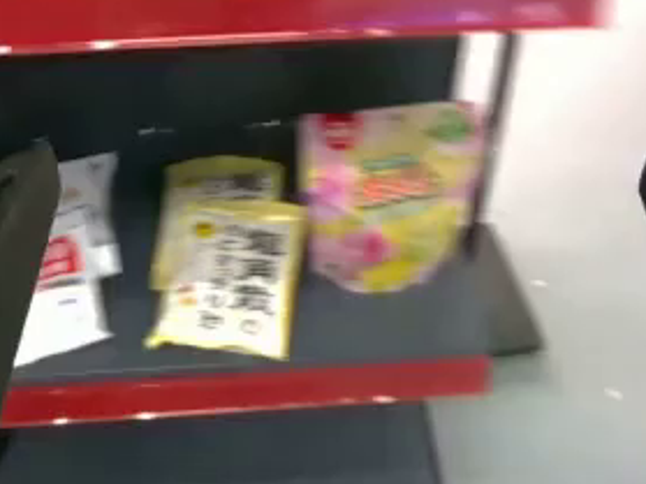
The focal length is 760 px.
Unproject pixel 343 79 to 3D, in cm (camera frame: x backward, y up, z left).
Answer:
(-87.1, 18.6, -2.5)

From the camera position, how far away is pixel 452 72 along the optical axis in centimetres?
86.9

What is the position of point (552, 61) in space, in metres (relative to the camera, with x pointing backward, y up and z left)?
(-1.879, 0.444, -0.563)

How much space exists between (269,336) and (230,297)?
59mm

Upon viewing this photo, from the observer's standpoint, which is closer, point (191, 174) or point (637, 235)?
point (191, 174)

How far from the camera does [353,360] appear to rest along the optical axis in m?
0.761

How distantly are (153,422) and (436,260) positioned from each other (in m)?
0.544

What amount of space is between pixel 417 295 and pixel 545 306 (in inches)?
27.02

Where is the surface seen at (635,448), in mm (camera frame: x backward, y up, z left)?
(-1267, -328, -499)

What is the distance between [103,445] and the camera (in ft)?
3.655

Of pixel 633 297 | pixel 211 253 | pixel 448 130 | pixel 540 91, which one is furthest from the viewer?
pixel 540 91

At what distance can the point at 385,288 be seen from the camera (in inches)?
32.18

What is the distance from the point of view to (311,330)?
30.73 inches

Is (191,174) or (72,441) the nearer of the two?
(191,174)

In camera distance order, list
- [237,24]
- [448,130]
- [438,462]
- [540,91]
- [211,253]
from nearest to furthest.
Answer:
[237,24] → [448,130] → [211,253] → [438,462] → [540,91]

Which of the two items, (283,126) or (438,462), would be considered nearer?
(283,126)

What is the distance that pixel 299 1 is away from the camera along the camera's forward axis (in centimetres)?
43.4

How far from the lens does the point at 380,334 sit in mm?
782

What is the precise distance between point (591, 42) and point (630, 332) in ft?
2.793

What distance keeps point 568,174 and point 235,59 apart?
1029 mm

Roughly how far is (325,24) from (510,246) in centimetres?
114.6

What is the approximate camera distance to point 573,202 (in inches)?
62.91

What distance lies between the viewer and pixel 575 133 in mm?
1733
